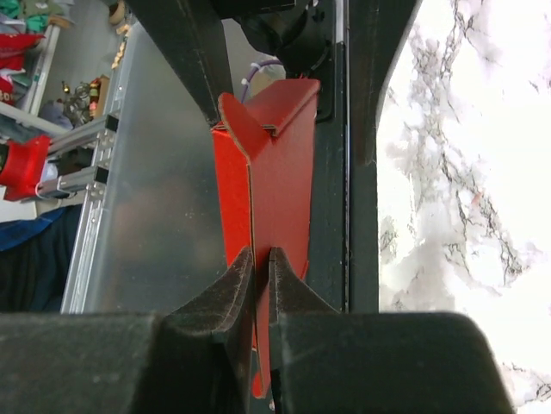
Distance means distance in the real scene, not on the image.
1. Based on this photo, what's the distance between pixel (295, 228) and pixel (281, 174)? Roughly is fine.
5cm
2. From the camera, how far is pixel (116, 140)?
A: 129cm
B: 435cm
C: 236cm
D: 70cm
D
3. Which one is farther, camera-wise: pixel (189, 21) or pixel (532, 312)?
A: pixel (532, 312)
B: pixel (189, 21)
A
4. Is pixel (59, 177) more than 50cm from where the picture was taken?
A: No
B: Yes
B
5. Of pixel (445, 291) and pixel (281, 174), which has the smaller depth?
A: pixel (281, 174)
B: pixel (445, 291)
A
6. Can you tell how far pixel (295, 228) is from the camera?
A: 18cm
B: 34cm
A
